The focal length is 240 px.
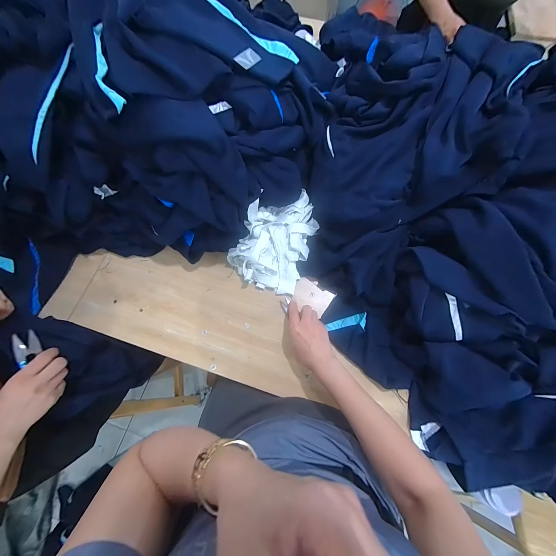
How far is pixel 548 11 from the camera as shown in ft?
2.686

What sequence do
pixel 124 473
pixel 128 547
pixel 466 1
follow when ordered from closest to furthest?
pixel 128 547 → pixel 124 473 → pixel 466 1

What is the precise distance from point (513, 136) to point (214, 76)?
488 mm

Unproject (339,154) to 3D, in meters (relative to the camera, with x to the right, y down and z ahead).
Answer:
(0.137, -0.273, 0.525)

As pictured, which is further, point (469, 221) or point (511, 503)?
point (511, 503)

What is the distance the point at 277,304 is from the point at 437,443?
0.395 m

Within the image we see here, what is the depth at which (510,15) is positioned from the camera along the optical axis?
83.6 cm

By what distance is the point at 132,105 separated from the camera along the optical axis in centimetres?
34.7

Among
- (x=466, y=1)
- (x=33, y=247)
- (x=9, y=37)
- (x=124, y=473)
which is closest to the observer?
(x=124, y=473)

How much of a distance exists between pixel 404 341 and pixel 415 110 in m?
0.454

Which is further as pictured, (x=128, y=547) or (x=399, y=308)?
(x=399, y=308)

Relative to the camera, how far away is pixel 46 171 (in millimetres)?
419

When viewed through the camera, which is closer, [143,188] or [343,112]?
[143,188]

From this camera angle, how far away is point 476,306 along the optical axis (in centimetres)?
40.5

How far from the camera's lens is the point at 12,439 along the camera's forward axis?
34.1 centimetres

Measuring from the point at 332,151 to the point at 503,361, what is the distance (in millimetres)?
518

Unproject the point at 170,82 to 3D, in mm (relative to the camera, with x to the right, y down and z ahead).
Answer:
(-169, -309, 374)

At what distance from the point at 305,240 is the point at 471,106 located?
37.6 cm

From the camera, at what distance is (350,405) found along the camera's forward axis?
36.6 centimetres

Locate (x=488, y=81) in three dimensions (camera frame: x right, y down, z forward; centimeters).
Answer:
(37.3, -35.0, 42.1)

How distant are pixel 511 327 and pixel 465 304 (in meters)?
0.076

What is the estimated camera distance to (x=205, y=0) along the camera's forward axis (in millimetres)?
378

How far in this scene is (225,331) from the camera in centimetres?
51.6
